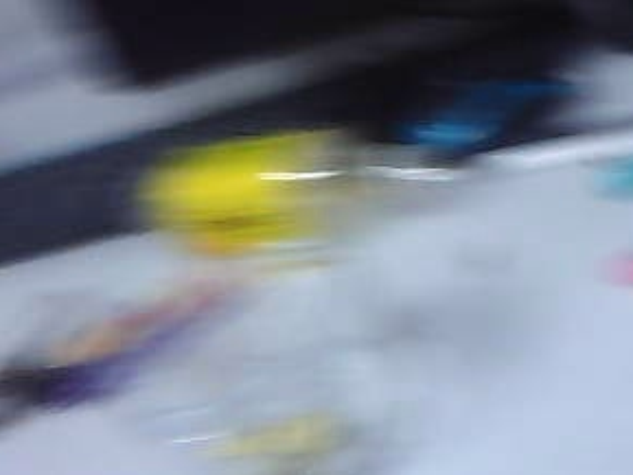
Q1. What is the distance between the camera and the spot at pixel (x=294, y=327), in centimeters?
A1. It's roughly 49.2 centimeters from the lens.

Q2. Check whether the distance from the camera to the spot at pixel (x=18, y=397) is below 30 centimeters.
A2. no

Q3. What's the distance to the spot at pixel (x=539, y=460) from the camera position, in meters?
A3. That's 0.342 meters.

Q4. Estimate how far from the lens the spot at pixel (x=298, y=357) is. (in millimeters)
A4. About 469 millimeters from the camera.

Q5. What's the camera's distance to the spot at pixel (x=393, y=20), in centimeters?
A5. Looks like 64.3 centimeters.

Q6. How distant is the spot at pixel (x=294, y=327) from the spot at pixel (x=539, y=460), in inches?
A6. Straight line: 7.0 inches.

